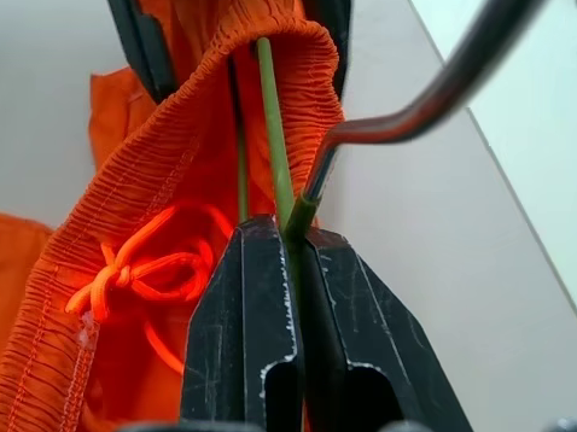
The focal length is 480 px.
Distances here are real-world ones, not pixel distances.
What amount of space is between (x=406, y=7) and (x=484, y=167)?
0.139 metres

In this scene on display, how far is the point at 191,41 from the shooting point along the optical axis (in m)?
0.170

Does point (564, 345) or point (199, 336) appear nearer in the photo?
point (199, 336)

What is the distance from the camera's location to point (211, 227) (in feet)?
0.527

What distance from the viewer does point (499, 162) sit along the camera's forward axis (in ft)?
1.076

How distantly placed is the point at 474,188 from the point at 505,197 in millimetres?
20

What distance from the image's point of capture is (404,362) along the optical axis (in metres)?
0.062

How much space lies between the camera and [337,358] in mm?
62

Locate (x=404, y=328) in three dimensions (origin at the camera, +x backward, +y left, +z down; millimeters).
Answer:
(-67, -16, 15)

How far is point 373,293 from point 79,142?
266mm

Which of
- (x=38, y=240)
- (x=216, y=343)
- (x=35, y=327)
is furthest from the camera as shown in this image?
(x=38, y=240)

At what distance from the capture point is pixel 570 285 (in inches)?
11.86

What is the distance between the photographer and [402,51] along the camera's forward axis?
348 mm

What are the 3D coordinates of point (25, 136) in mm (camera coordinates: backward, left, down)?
(-283, 163, -49)

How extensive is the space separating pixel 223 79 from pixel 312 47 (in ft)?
0.096

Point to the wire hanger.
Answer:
(274,144)

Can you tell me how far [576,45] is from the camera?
1.224ft

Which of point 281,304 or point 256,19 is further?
point 256,19
